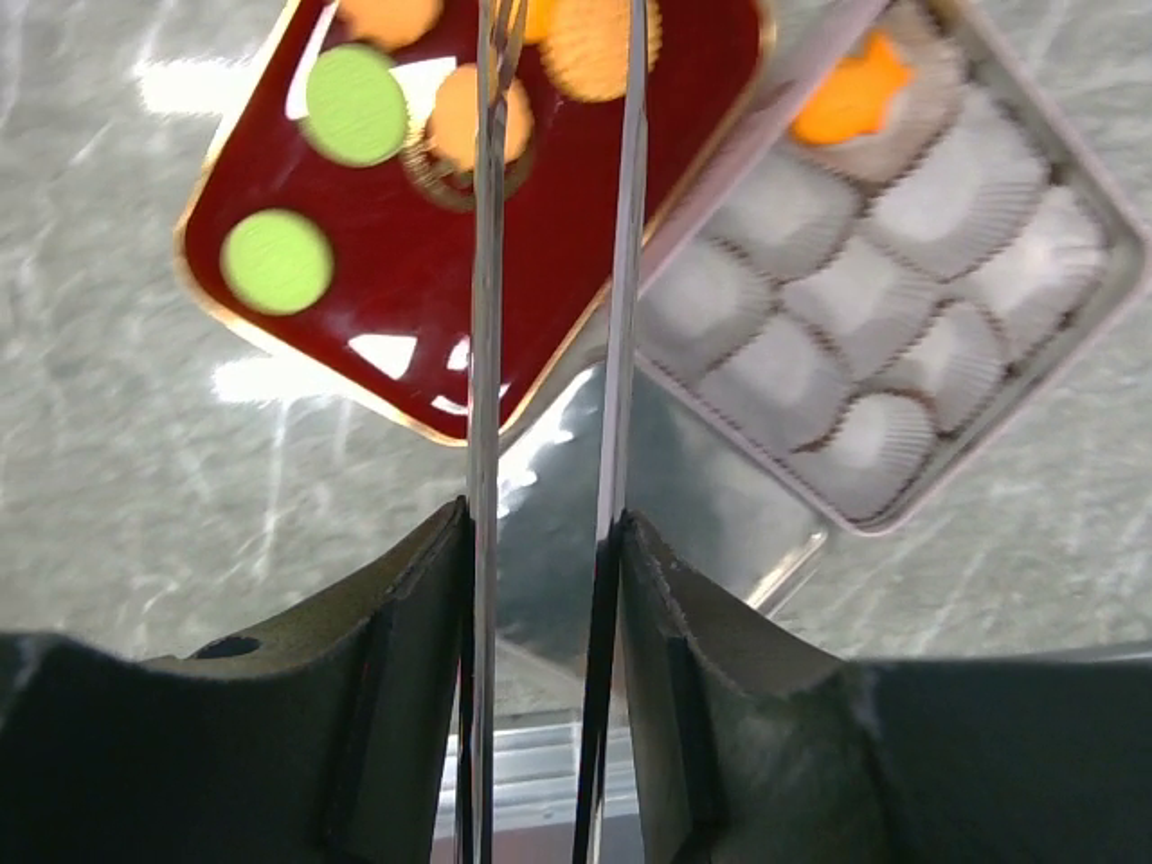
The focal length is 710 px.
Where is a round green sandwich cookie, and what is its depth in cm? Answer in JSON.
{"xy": [274, 256], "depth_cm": 30.8}
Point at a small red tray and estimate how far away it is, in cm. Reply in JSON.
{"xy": [402, 247], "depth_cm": 32.1}
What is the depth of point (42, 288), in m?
0.314
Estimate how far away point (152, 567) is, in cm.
37.5
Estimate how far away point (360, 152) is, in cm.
29.5
